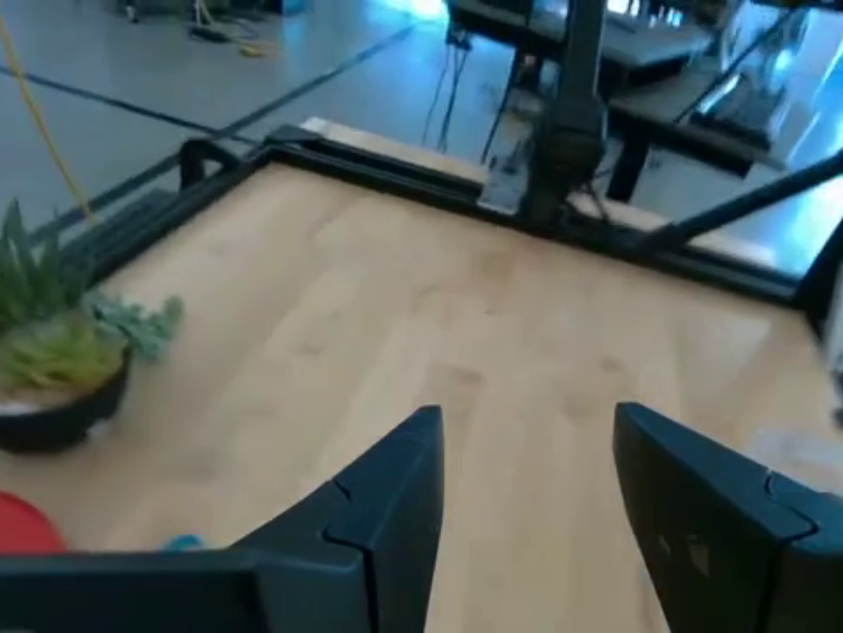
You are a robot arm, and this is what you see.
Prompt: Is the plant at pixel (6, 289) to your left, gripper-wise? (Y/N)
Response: Y

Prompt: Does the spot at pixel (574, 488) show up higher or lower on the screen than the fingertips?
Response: lower

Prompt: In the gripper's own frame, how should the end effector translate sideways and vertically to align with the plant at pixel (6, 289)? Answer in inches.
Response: 11.2 to the left, then 1.5 down

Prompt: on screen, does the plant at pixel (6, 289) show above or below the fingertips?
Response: above

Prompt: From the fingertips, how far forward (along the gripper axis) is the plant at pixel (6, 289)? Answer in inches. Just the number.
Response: 8.7

